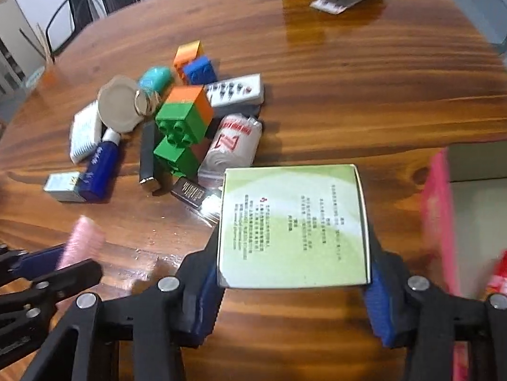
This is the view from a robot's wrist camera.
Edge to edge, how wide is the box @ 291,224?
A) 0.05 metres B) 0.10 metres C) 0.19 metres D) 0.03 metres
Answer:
A
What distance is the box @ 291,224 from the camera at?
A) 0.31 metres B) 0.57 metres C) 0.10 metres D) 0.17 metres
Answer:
C
